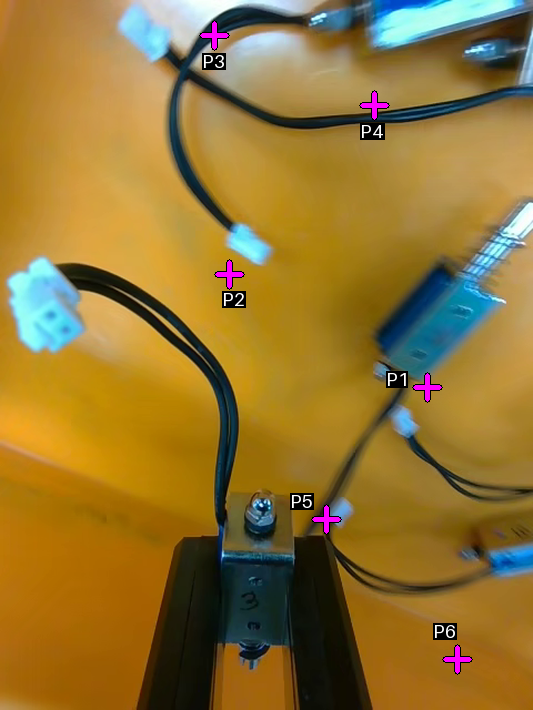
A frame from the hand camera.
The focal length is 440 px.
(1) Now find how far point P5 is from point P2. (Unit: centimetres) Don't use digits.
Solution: Ten centimetres.
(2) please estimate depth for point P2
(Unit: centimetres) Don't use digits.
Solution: Twelve centimetres.
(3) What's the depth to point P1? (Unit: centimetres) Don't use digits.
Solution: Fourteen centimetres.
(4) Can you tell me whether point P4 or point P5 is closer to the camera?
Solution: Point P4.
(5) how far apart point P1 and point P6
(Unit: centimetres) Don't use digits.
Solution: Fourteen centimetres.
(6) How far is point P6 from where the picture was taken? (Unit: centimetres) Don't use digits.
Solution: Nineteen centimetres.
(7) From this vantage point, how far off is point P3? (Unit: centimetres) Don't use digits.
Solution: Nine centimetres.
